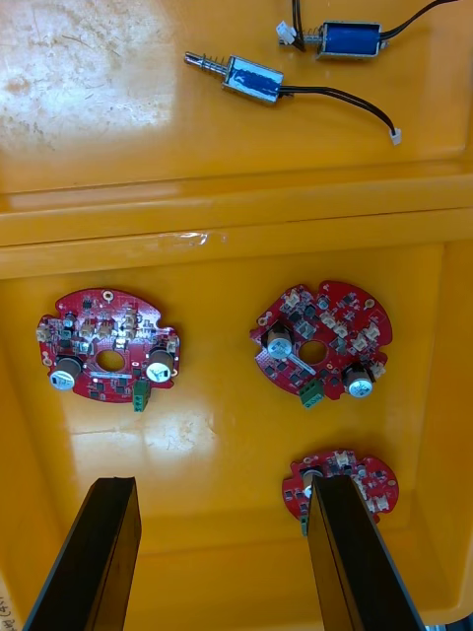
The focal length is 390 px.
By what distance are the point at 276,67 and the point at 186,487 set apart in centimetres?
30.1

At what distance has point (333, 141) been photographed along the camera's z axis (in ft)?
0.742

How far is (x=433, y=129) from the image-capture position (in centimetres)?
22.6

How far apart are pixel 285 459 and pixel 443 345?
14.6 centimetres

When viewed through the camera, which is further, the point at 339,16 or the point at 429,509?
the point at 429,509

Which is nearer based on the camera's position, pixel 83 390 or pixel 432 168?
pixel 432 168

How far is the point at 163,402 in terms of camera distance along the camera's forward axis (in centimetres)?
28.2

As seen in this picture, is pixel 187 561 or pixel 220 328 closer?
pixel 220 328

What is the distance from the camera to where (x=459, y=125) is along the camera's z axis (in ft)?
0.742

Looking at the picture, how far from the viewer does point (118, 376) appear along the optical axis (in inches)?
10.44

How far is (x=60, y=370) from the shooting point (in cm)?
24.4

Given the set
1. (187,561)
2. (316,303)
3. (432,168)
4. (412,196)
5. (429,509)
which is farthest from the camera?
(187,561)

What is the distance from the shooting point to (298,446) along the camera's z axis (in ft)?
0.986

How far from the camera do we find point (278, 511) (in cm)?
32.4

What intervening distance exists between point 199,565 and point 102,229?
0.299 metres

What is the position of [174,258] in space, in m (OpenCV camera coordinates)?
(-0.024, -0.022, 0.180)

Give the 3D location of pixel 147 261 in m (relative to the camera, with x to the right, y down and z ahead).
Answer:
(-0.037, -0.021, 0.180)

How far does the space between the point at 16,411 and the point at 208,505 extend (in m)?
0.168

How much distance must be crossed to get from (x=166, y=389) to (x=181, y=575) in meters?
0.172

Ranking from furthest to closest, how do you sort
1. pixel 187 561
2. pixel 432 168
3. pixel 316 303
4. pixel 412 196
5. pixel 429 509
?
1. pixel 187 561
2. pixel 429 509
3. pixel 316 303
4. pixel 432 168
5. pixel 412 196

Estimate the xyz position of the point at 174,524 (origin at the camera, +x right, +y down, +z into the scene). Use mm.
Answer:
(-44, 184, 325)

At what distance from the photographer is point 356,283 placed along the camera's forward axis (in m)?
0.255

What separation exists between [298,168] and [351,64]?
61 millimetres
